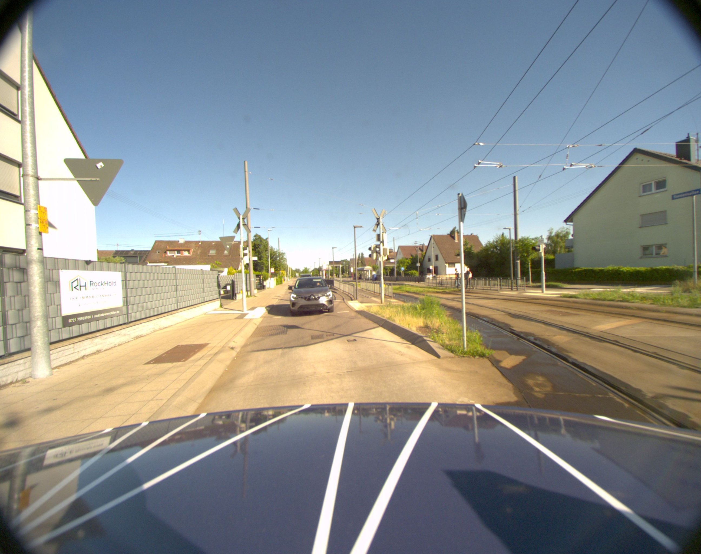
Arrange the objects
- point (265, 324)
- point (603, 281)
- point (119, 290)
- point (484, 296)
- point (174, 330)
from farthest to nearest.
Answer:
point (603, 281), point (484, 296), point (265, 324), point (174, 330), point (119, 290)

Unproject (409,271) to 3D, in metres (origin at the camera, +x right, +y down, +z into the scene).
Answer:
(13.00, -1.82, 56.04)

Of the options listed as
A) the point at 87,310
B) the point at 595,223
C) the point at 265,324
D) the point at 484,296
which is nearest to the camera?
the point at 87,310

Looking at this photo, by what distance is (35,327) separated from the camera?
11.8 ft

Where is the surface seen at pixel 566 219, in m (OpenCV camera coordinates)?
(23.90, -6.70, 27.43)

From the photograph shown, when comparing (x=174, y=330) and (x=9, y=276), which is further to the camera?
(x=174, y=330)

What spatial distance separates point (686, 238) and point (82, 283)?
1392 inches

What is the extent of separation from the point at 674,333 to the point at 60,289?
1257cm

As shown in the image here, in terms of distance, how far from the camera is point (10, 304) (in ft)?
11.6

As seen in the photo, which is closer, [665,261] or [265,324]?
[265,324]

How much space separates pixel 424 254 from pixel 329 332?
200 ft

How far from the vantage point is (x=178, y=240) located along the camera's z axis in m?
54.9

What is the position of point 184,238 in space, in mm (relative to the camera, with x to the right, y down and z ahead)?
(-37511, -9230, 55273)

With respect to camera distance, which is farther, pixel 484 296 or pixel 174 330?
pixel 484 296

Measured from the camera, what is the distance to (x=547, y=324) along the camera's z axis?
23.3 feet

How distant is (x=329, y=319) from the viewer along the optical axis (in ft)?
31.5

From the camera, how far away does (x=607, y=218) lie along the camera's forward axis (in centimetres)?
2428

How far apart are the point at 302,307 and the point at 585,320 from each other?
29.7 ft

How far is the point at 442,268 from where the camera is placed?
171 ft

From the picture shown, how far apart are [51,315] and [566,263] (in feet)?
125

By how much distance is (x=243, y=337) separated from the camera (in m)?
6.81

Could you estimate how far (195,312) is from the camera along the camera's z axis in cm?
971

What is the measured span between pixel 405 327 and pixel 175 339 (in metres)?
6.20
